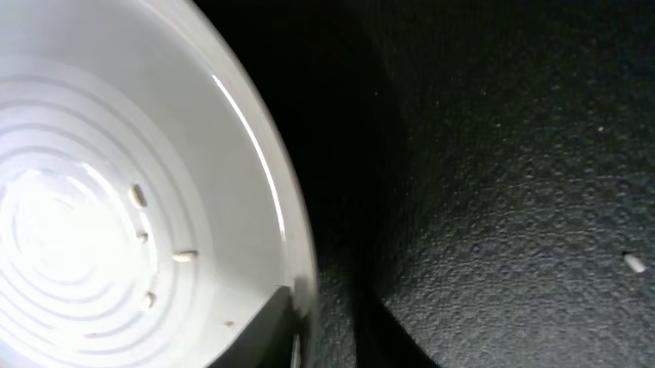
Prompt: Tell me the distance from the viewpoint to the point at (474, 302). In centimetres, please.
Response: 9.2 centimetres

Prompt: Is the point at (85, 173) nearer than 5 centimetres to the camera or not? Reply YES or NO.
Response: NO

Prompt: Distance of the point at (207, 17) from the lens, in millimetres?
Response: 88 millimetres

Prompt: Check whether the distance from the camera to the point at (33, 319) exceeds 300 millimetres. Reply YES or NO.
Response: NO

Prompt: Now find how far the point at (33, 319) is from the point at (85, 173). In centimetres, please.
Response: 6.8 centimetres

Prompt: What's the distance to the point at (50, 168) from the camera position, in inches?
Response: 4.2 inches

